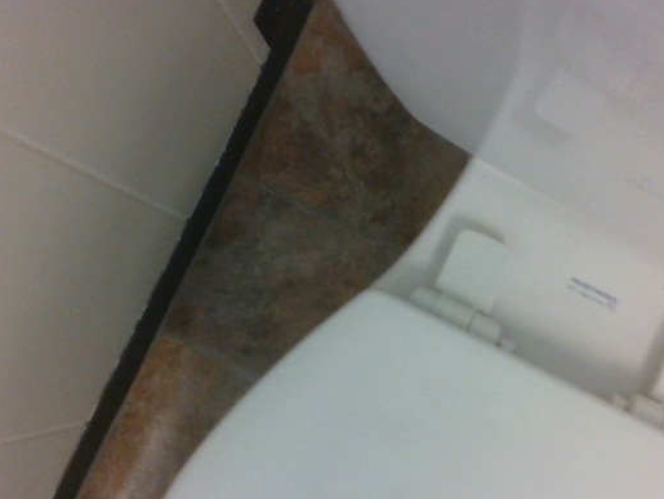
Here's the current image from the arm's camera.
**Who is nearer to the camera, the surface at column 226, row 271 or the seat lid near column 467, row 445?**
the seat lid near column 467, row 445

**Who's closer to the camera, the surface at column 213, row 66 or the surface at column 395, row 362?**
the surface at column 395, row 362

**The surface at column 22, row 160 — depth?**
54.2 cm

